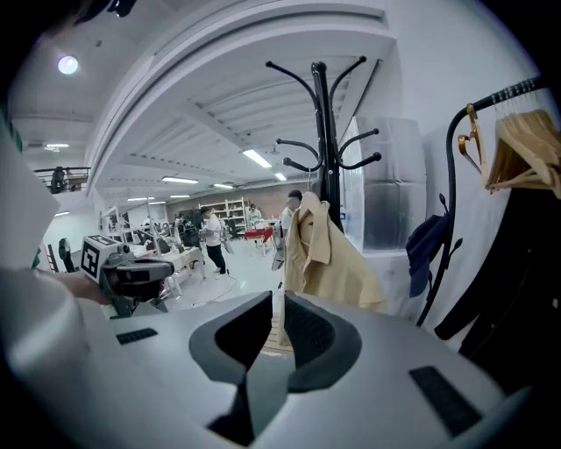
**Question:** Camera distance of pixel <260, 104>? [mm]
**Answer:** 1384 millimeters

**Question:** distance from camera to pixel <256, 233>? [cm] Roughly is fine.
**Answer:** 386 centimeters

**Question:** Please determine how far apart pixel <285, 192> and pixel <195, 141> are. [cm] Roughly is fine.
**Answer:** 320 centimeters

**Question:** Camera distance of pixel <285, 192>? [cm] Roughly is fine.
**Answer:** 465 centimeters

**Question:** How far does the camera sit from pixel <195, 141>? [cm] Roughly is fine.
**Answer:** 202 centimeters

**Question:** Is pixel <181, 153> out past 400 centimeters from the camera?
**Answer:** No

